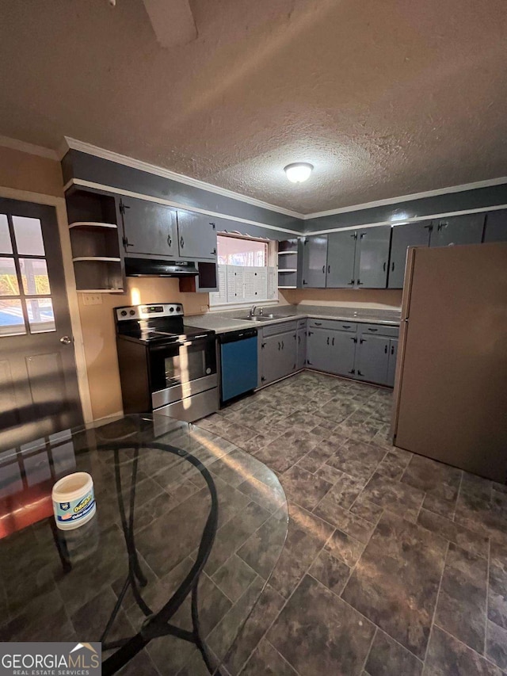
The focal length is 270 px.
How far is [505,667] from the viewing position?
1.05 meters

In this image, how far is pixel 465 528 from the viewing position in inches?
64.7

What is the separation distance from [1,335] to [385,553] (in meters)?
3.05

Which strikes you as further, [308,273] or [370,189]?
[308,273]

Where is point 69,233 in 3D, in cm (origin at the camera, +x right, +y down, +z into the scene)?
(-163, -93, 241)

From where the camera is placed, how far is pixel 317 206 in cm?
402

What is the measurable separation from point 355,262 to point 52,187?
12.1ft

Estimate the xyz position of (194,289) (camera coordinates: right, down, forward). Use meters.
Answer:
(-0.68, -0.56, 3.14)

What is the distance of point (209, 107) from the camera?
1.73 m

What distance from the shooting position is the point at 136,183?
98.7 inches

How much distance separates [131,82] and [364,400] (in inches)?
141

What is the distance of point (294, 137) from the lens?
6.84ft

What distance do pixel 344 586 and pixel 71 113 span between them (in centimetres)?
316

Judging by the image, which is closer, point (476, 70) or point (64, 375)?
point (476, 70)

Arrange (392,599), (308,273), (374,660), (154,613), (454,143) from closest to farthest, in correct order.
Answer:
(154,613) < (374,660) < (392,599) < (454,143) < (308,273)

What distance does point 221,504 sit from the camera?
1384 millimetres

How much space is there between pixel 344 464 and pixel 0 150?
11.8 ft

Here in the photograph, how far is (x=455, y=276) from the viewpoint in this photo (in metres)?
2.04

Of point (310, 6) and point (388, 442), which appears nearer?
point (310, 6)

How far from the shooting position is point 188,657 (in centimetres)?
82

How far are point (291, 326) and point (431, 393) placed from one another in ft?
7.05

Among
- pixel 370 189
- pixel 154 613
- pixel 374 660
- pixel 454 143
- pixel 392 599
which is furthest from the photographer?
pixel 370 189

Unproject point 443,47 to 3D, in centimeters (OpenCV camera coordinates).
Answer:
(90, -138, 129)
